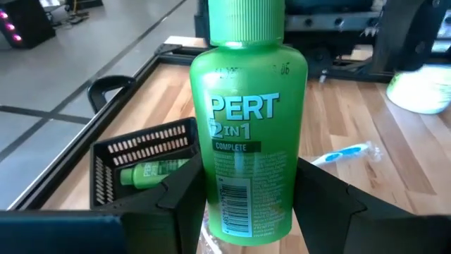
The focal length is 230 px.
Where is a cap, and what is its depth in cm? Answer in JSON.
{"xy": [246, 20], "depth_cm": 6.3}
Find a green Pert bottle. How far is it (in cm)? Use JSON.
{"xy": [248, 75], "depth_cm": 6.3}
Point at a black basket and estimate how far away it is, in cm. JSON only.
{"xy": [163, 142], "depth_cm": 36.5}
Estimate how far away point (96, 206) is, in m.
0.256
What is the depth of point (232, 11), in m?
0.063
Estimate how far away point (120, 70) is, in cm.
242.4
